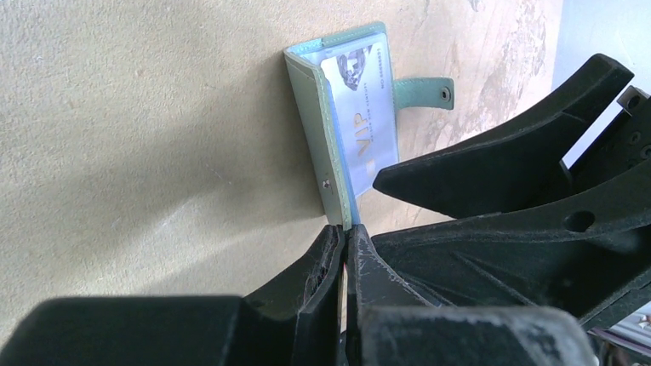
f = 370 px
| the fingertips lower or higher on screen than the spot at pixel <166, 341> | higher |
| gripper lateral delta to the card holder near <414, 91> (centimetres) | right: 4.1 |
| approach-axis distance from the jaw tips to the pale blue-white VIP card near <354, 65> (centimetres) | 10.3 |
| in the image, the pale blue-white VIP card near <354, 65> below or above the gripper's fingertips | above |
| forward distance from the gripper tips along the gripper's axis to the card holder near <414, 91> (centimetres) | 13.0 |
